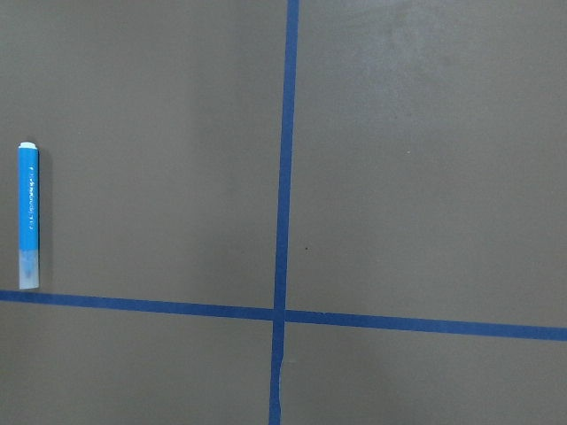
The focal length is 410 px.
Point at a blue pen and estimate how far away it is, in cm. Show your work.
Pixel: (28, 155)
Edge pixels: (28, 142), (28, 288)
Apparent size = 288 - 142 = 146 px
Real size ~ 13.3 cm
Depth = focal length * real size / apparent size = 410 * 13.3 / 146 = 37.3 cm
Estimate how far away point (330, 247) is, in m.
0.340
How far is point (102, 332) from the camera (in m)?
0.368
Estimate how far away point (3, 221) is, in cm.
38.4
